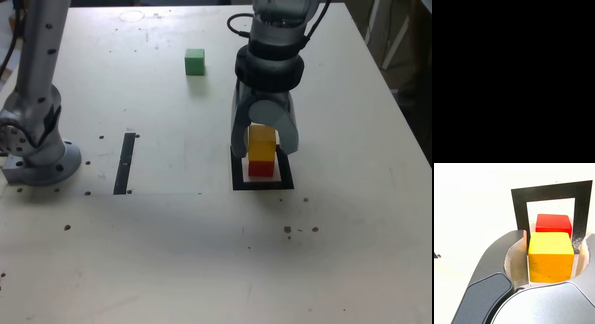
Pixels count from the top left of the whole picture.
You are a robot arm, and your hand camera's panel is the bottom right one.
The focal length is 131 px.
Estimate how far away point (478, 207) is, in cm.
18.5
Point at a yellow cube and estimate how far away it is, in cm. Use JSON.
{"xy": [551, 256], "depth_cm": 11.3}
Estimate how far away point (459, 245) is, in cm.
22.9
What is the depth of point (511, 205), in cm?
17.8
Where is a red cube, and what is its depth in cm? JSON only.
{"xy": [553, 223], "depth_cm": 15.5}
